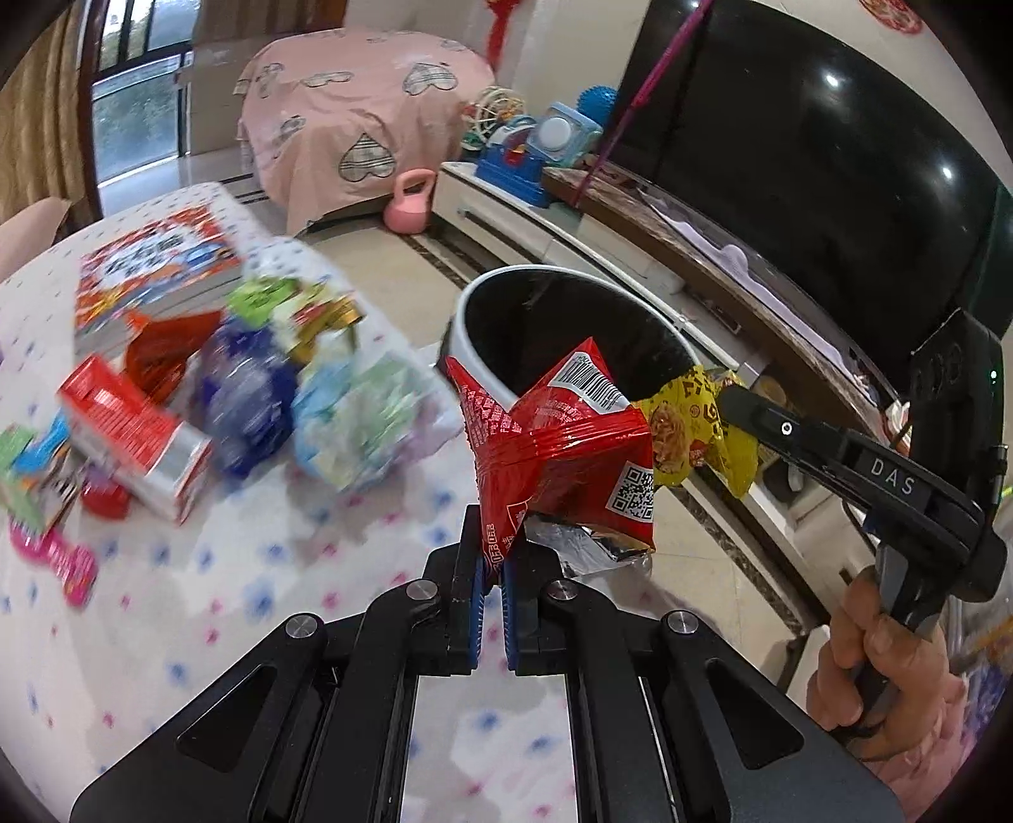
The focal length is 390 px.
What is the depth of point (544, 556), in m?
0.09
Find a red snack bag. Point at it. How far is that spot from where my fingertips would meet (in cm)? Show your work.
Where the fingertips would meet: pixel (486, 518), depth ≈ 13.1 cm
Red snack bag: pixel (571, 452), depth ≈ 8.6 cm
Ahead = object depth - fingertip depth = 8.6 - 13.1 = -4.5 cm
Right of the fingertips ≈ 1.9 cm
Down from the fingertips ≈ -2.6 cm
Total distance = √(ahead² + right² + down²) = √((-4.5)² + 1.9² + (-2.6)²) = 5.5 cm
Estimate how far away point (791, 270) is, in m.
0.67
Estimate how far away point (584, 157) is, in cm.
101.0
